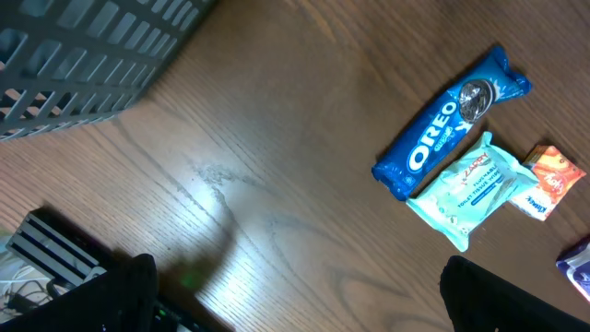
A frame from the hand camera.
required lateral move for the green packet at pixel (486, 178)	right
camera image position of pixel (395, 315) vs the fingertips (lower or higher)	lower
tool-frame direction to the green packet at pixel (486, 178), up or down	down
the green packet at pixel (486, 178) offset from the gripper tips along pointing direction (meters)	0.214
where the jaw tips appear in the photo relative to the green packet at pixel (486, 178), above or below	below
